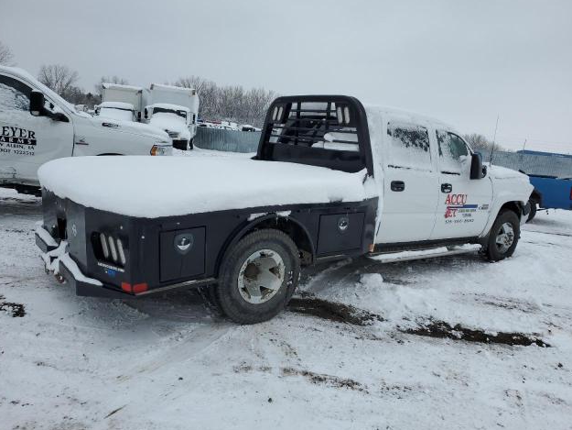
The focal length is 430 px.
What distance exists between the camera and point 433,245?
5354 mm

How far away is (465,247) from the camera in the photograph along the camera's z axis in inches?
227

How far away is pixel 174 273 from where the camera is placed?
9.80 feet

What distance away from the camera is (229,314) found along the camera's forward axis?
11.3 feet

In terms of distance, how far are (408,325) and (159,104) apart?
1877 cm

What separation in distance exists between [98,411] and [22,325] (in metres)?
1.31

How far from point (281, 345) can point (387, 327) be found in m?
1.05

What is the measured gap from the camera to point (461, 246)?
18.9ft

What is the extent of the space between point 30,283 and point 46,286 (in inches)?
6.9

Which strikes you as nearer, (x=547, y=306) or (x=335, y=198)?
(x=335, y=198)

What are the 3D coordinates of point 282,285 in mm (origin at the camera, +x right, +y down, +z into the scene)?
(-32, 608, 3698)

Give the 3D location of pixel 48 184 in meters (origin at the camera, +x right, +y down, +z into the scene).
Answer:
(-2.10, -0.27, 3.76)

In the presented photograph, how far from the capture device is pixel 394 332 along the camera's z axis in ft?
12.3

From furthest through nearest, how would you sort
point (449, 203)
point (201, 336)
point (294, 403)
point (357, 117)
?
point (449, 203)
point (357, 117)
point (201, 336)
point (294, 403)

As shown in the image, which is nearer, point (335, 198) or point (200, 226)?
point (200, 226)

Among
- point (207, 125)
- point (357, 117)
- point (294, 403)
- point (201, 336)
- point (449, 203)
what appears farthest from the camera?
point (207, 125)

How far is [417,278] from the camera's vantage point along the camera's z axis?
210 inches

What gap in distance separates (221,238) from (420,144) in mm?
2886

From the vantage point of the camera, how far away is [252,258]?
11.3ft

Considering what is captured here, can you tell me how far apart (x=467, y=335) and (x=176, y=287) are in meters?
2.59

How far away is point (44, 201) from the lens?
3982mm

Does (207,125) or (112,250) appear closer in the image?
(112,250)

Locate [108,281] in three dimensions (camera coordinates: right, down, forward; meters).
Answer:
(-1.23, 0.46, 2.97)
